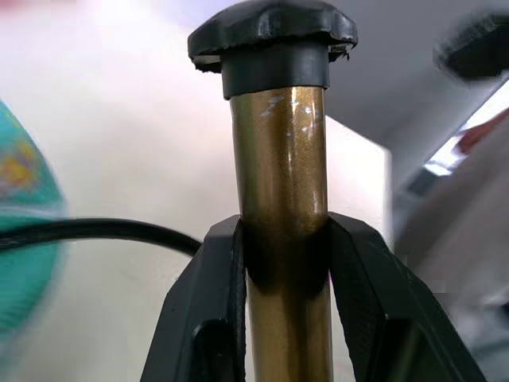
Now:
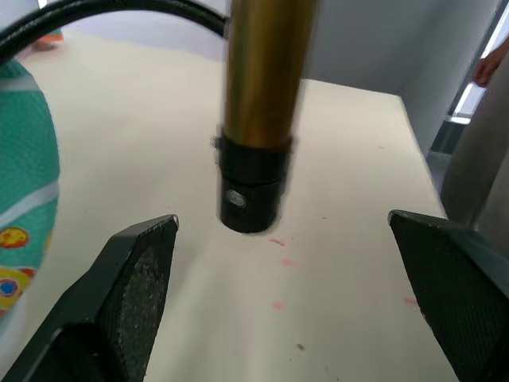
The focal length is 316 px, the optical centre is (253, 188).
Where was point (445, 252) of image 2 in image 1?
on the gripper
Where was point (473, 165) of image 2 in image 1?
[434, 222]
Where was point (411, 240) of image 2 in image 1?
on the gripper
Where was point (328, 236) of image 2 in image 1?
hidden
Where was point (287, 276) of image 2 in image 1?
hidden
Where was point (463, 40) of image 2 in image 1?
[463, 106]
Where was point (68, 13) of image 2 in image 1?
moved
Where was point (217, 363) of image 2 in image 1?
out of view
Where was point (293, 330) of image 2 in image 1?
out of view
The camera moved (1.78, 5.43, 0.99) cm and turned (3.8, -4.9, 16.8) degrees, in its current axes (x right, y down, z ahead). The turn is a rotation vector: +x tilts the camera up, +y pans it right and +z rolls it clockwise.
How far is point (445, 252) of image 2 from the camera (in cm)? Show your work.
In image 1: it moves with the camera, so can't triangulate
Estimated depth ≈ 7.4 cm
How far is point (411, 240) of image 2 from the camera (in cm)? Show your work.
In image 1: it moves with the camera, so can't triangulate
Estimated depth ≈ 8.9 cm
